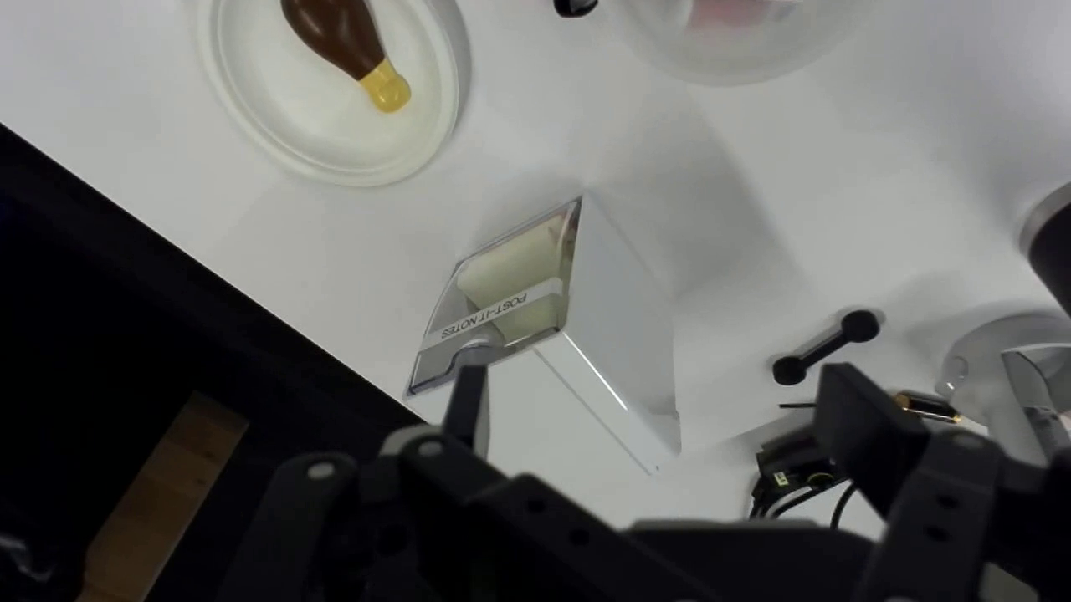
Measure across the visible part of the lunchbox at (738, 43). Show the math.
True size ~ 9.5 cm
Edges: (631, 43), (837, 43)
Size in the image = 837 - 631 = 206 px
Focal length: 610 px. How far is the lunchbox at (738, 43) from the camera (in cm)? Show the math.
Depth = focal length * true size / size in the image = 610 * 9.5 / 206 = 28.1 cm
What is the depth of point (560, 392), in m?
0.330
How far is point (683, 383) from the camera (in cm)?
51.4
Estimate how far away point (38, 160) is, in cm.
131.6
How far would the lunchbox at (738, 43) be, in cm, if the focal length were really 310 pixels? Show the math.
Depth = focal length * true size / size in the image = 310 * 9.5 / 206 = 14.3 cm
